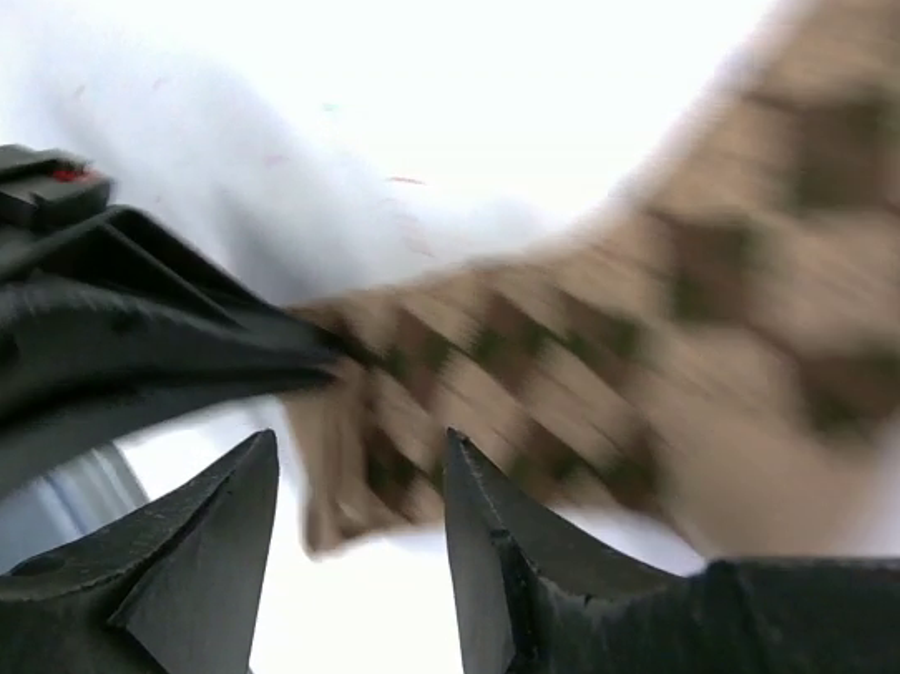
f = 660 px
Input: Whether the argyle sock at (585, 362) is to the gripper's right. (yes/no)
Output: yes
